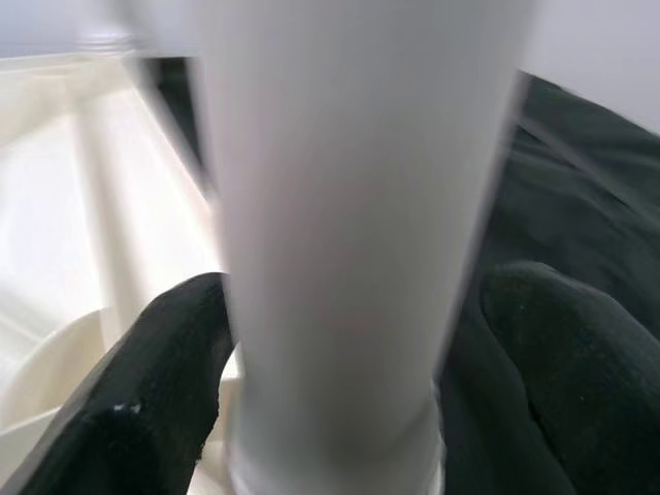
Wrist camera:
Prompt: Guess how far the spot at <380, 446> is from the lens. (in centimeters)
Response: Estimated at 7.8 centimeters.

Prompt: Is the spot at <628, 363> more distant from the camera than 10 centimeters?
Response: no

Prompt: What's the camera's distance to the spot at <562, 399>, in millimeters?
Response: Around 69 millimeters.

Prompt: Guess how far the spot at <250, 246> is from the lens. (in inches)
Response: It's 2.4 inches away.

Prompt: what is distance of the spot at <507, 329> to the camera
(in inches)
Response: Somewhere near 3.4 inches.

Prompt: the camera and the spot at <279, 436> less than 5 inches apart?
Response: yes

